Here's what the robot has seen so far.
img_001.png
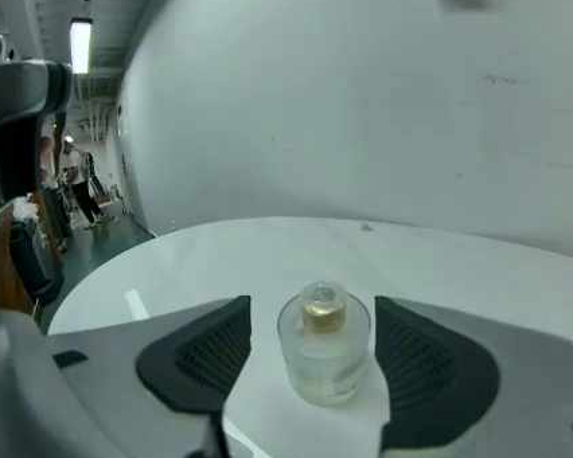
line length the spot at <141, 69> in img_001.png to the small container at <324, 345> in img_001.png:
257.1 centimetres
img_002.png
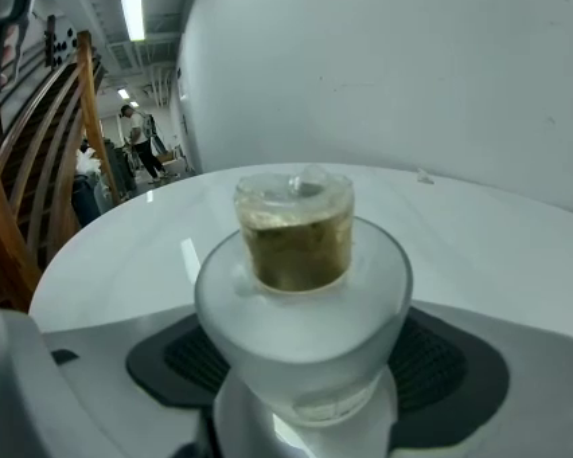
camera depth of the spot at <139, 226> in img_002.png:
29.9 centimetres
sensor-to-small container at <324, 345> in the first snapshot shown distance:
12.4 centimetres
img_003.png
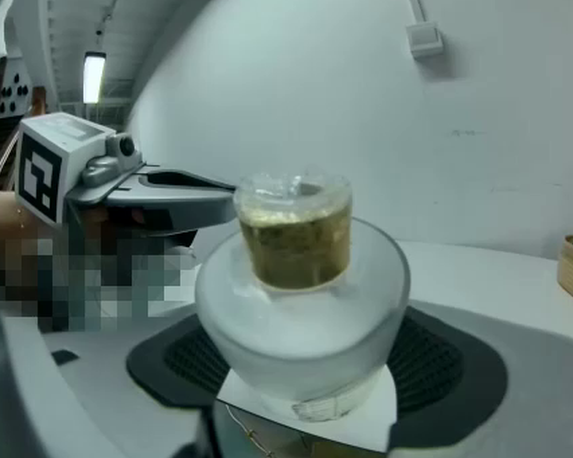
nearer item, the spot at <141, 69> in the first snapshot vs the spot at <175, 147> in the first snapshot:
the spot at <175, 147> in the first snapshot
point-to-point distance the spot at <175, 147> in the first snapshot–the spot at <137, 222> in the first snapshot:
285.7 centimetres
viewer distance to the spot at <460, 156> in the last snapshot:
39.9 centimetres
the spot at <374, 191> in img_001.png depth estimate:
45.2 centimetres
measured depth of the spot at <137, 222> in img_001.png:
327.8 centimetres
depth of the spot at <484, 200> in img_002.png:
21.4 centimetres
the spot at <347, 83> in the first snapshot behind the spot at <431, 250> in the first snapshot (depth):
6.6 centimetres
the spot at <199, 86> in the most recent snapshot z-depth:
111.0 centimetres
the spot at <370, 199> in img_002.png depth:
28.4 centimetres
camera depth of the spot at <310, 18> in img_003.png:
51.5 centimetres
